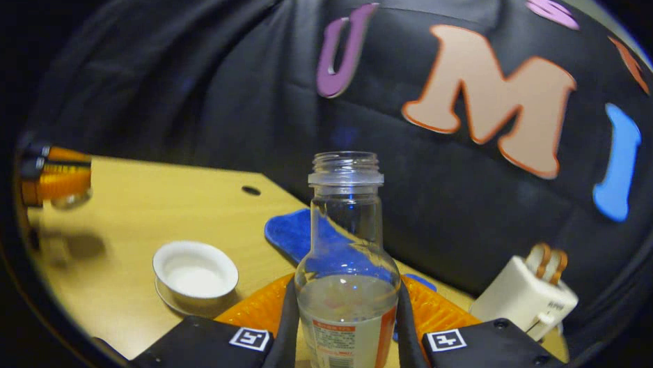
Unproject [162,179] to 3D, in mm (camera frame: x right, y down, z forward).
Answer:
(-465, -12, 504)

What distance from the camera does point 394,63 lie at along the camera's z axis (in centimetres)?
51.0

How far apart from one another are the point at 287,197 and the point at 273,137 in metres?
0.246

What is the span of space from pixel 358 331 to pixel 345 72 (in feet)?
2.156

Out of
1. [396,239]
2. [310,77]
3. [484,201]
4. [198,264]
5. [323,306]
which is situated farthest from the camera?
[310,77]

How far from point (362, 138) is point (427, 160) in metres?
0.190

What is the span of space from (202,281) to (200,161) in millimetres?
766

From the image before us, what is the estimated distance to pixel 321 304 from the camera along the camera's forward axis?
10.6 cm

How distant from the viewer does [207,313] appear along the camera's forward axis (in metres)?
0.192

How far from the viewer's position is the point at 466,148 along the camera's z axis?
0.435 metres

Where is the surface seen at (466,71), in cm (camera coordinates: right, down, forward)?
(33.2, -31.7, 40.1)

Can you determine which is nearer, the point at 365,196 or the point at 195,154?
the point at 365,196

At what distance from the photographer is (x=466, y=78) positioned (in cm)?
40.3

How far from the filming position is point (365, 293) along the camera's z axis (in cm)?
10.5

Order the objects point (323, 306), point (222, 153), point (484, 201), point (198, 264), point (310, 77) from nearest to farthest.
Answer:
point (323, 306) < point (198, 264) < point (484, 201) < point (310, 77) < point (222, 153)

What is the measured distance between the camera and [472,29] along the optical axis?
367mm

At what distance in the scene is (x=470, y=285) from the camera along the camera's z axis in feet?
1.424

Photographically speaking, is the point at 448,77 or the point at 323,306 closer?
the point at 323,306

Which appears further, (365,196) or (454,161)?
(454,161)

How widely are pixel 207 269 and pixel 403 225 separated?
473 mm

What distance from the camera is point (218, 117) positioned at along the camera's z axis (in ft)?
2.684

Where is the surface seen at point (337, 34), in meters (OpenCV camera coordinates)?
(0.020, -0.571, 0.595)

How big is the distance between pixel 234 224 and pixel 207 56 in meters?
0.825
